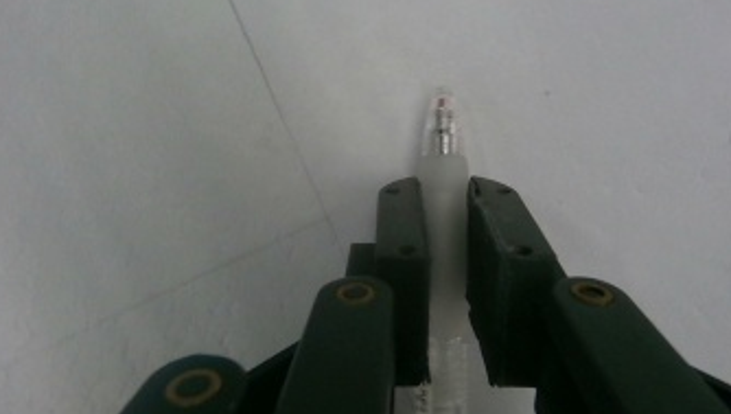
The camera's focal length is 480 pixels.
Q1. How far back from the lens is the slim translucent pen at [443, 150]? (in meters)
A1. 0.107 meters

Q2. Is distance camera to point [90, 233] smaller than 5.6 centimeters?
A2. no

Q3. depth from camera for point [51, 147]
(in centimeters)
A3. 11.9 centimeters

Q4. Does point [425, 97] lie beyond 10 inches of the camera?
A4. no

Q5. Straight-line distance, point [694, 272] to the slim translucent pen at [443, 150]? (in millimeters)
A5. 67 millimeters

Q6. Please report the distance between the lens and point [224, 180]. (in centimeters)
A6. 11.6 centimeters

